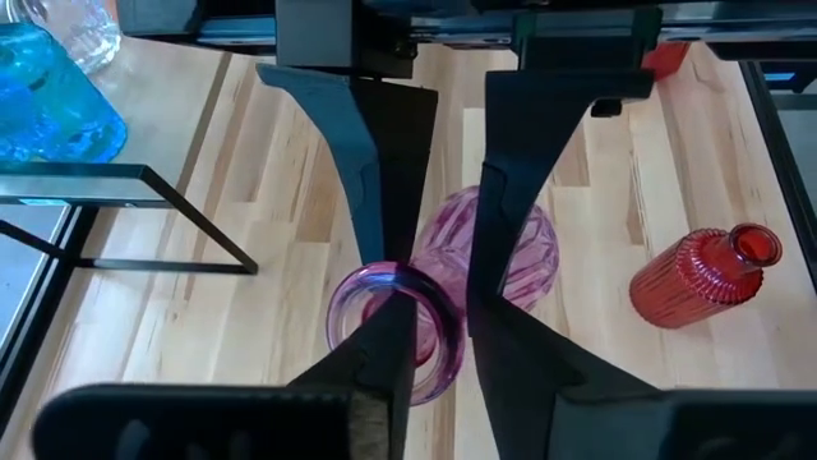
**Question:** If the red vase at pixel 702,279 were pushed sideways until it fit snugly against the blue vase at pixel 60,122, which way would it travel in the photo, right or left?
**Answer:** Left

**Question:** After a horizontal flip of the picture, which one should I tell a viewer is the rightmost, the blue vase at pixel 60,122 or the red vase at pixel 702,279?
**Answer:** The blue vase

